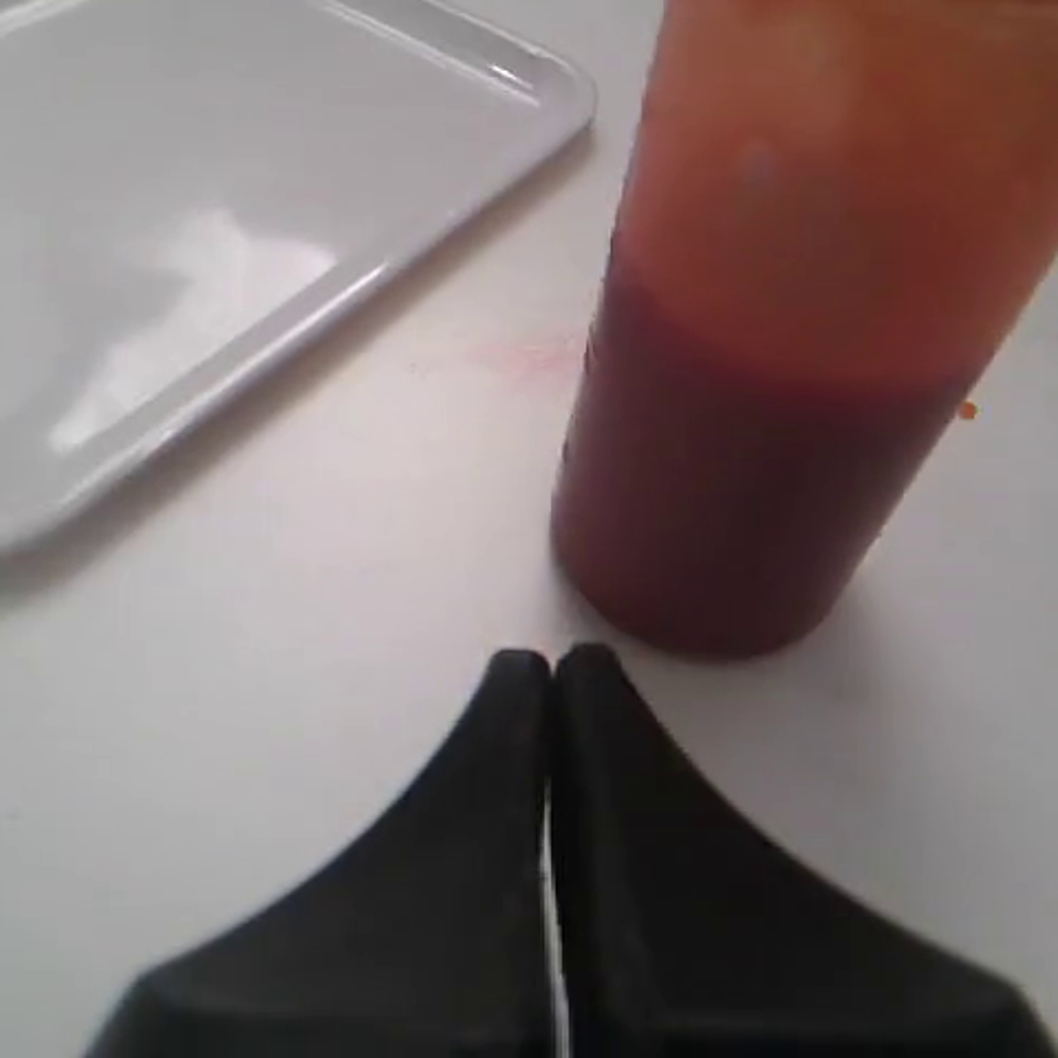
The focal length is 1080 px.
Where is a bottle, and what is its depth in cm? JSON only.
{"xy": [838, 289], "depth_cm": 14.9}
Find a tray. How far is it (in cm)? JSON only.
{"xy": [135, 289], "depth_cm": 28.5}
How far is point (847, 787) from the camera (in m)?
0.22
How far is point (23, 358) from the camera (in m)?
0.27
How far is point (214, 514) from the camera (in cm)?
24.5
